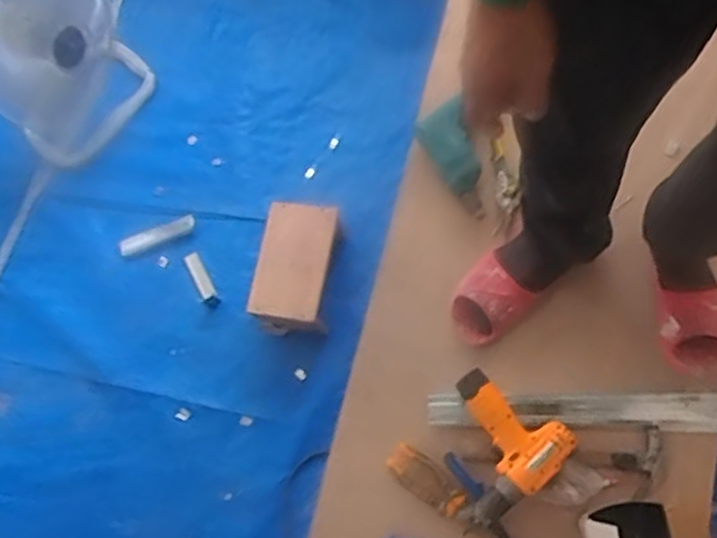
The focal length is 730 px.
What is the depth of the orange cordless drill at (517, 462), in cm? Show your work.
Opposite edges: (478, 368), (478, 528)
True size ≈ 24.7 cm
Size in pixels = 528 - 368 = 160 px
Depth = focal length * true size / size in pixels = 730 * 24.7 / 160 = 112.7 cm
